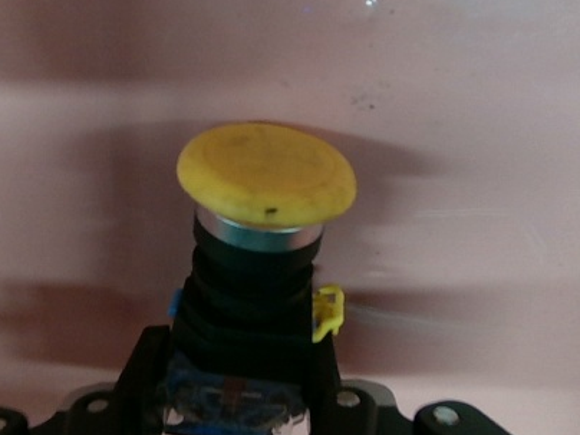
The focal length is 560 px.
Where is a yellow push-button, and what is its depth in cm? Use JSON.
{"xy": [264, 175], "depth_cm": 12.2}
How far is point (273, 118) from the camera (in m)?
0.138
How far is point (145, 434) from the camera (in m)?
0.128
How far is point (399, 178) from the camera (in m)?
0.141
